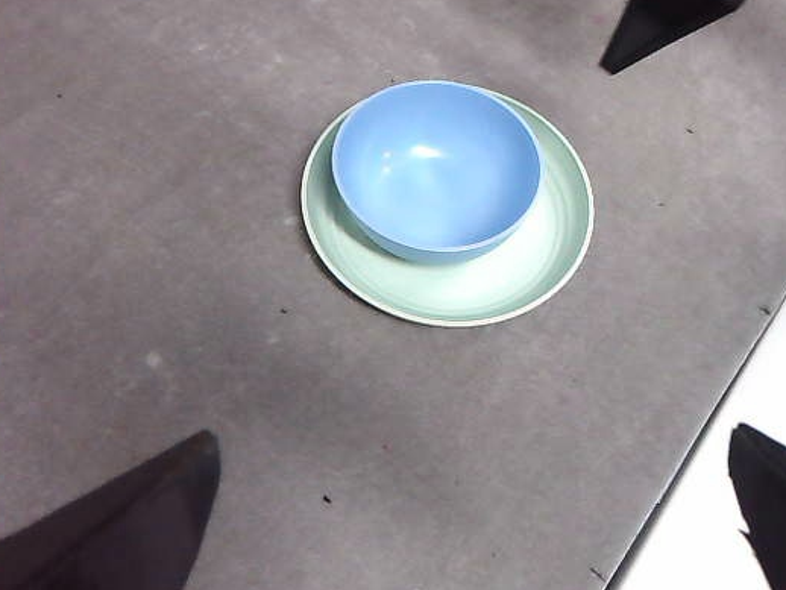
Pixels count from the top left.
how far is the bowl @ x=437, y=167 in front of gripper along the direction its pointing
About 394 mm.

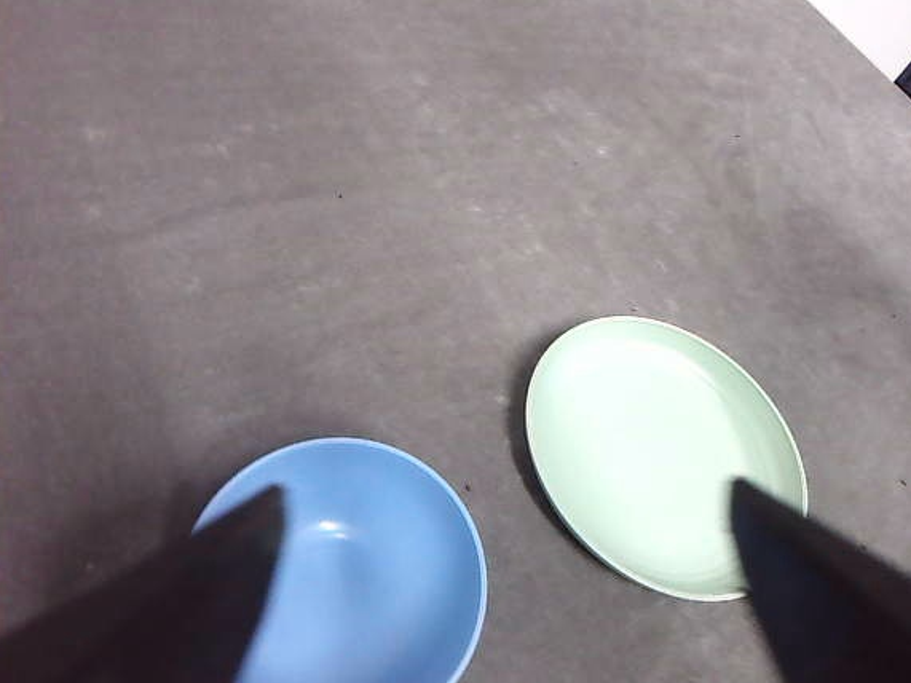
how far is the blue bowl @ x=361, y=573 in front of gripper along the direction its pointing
About 205 mm.

